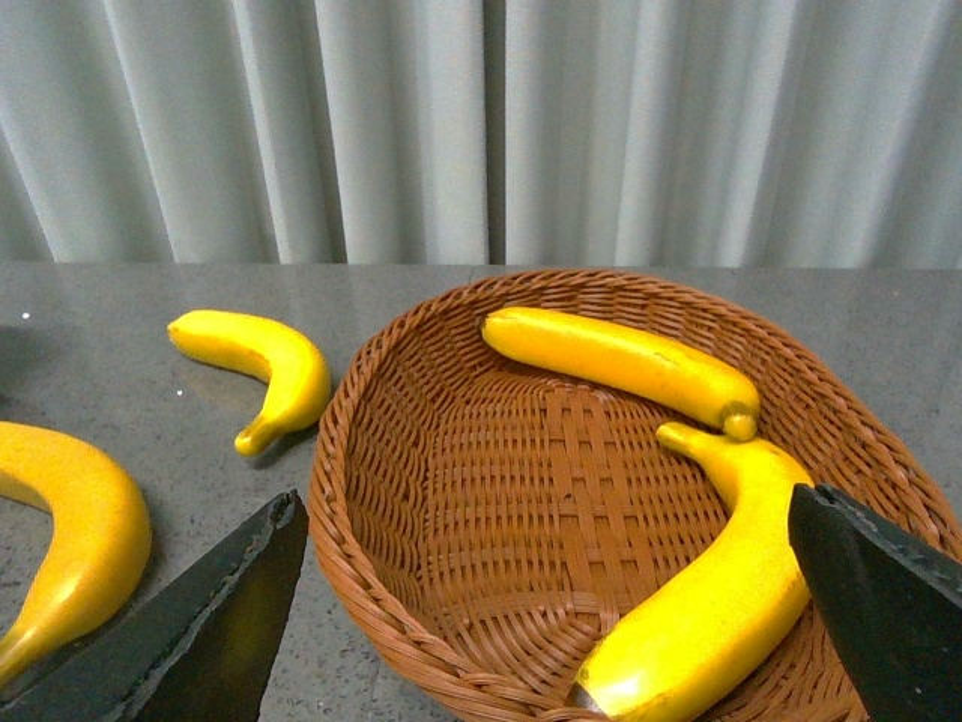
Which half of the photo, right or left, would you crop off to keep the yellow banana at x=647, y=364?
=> Left.
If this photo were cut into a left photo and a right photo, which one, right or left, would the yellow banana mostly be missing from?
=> Left.
